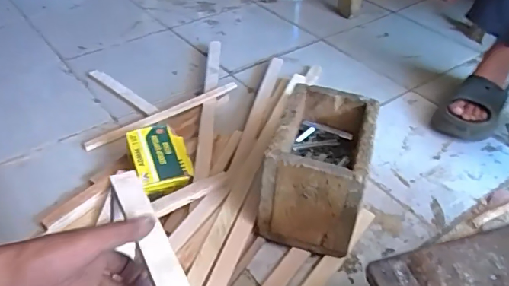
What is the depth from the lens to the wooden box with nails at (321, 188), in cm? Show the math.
Edges: (332, 88), (298, 247)
Physical size across the line of sight ≈ 25.6 cm
Apparent size = √((332 - 298)² + (247 - 88)²) = 163 px
Focal length ≈ 460 px
Distance = focal length × physical size / apparent size = 460 × 25.6 / 163 = 72.2 cm
